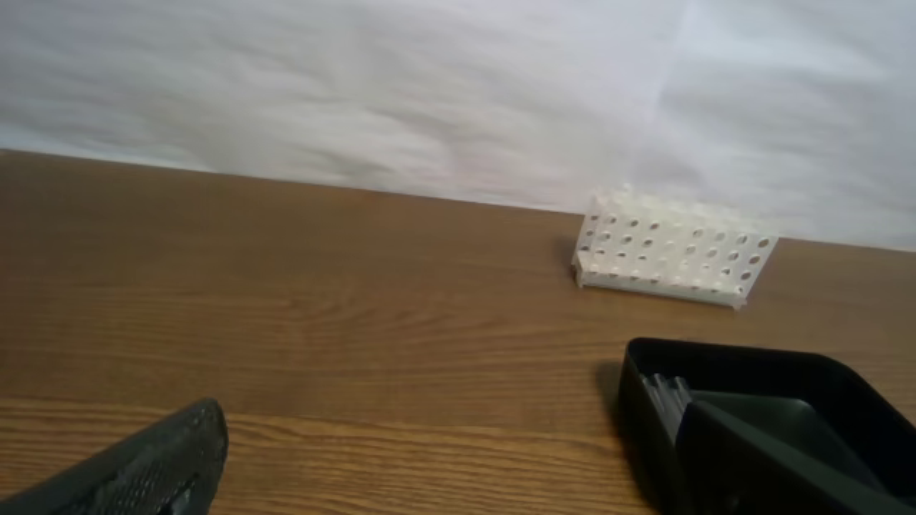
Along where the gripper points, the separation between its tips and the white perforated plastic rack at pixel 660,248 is 357 millimetres.
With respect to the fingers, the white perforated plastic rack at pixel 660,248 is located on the right.
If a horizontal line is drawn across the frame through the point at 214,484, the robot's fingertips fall above it.
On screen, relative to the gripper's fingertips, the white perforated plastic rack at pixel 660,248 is higher.
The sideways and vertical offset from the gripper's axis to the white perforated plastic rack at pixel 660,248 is 203 millimetres to the right and 122 millimetres down.
